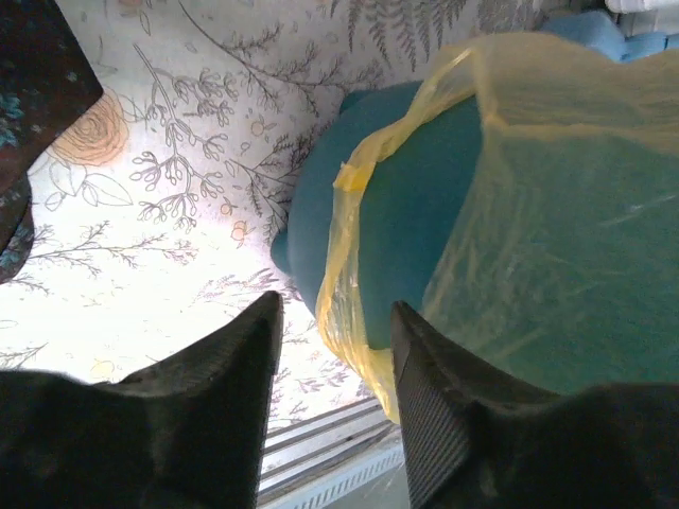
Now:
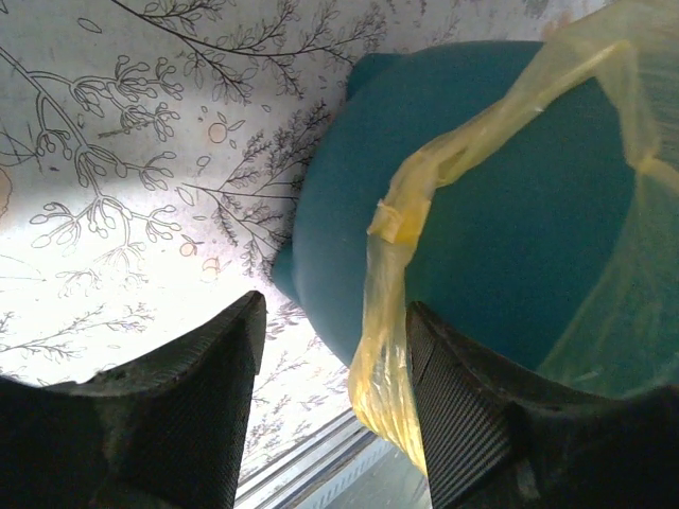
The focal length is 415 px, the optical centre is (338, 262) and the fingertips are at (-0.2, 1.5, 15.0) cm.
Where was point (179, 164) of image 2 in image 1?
[229, 145]
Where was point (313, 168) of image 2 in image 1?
[310, 160]
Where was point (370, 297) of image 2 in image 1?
[333, 235]
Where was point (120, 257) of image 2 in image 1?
[180, 201]
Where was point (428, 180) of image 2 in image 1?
[374, 152]
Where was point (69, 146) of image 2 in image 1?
[165, 117]
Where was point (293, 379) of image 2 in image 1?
[294, 353]
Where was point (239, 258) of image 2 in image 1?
[261, 227]
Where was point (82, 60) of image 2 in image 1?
[182, 67]
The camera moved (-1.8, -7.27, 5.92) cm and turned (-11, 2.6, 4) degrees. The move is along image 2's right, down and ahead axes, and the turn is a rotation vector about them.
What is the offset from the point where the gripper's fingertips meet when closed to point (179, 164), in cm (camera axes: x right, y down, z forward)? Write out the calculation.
In image 1: (229, 145)
Lens distortion: small
With the camera's turn undone = (229, 145) rotated by (11, -2.6, -4) degrees = (188, 60)
Disparity in y = 60 - 164 = -104 px
Pixels from centre = 60 - 262 = -202 px
Depth = (focal length * move down - pixels from centre * move ahead) / disparity = (415 * (-7.27) - (-202) * 5.92) / (-104) = (-3017.05 - (-1195.84)) / (-104) = -1821.21 / (-104) = 17.5 cm
Right of the camera = (x - centre x) * depth / focal length = (179 - 338) * 17.5 / 415 = -6.7 cm
Down from the camera = (y - centre y) * depth / focal length = (164 - 262) * 17.5 / 415 = -4.1 cm
Offset = (right, down, depth) - fingertips = (-6.7, -4.1, 17.5) - (-0.2, 1.5, 15.0) = (-6.5, -5.6, 2.5) cm
Would closing now pinch that exact spot? no
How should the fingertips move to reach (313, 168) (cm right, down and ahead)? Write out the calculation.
In image 1: (310, 160)
Lens distortion: small
With the camera's turn undone = (310, 160) rotated by (11, -2.6, -4) degrees = (278, 73)
Disparity in y = 73 - 168 = -95 px
Pixels from centre = 73 - 262 = -189 px
Depth = (focal length * move down - pixels from centre * move ahead) / disparity = (415 * (-7.27) - (-189) * 5.92) / (-95) = (-3017.05 - (-1118.88)) / (-95) = -1898.17 / (-95) = 20.0 cm
Right of the camera = (x - centre x) * depth / focal length = (313 - 338) * 20.0 / 415 = -1.2 cm
Down from the camera = (y - centre y) * depth / focal length = (168 - 262) * 20.0 / 415 = -4.5 cm
Offset = (right, down, depth) - fingertips = (-1.2, -4.5, 20.0) - (-0.2, 1.5, 15.0) = (-1.0, -6.0, 5.0) cm
Would closing now pinch that exact spot? no
